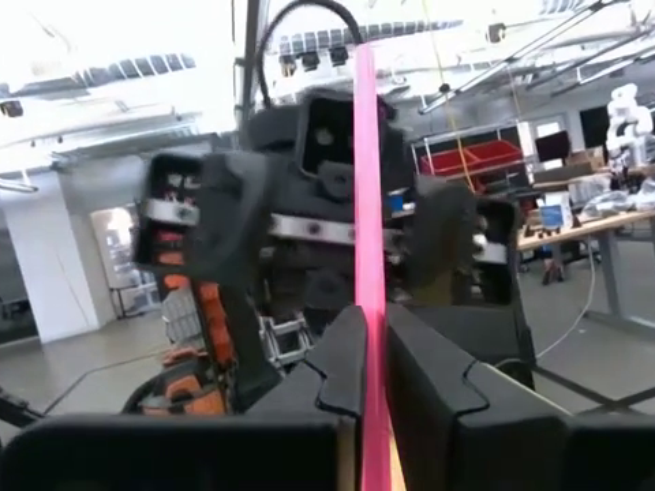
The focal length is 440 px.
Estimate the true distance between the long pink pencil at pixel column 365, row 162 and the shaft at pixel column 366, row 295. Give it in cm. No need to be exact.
4 cm.
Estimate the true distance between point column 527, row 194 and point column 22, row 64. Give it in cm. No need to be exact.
418 cm.
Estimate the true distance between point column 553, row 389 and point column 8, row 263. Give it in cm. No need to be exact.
568 cm.
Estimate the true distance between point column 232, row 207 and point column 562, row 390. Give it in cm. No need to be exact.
259 cm.
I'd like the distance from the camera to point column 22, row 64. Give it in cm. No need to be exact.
372 cm.
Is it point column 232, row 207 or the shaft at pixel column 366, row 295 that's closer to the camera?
The shaft at pixel column 366, row 295.
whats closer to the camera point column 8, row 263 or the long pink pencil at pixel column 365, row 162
The long pink pencil at pixel column 365, row 162.
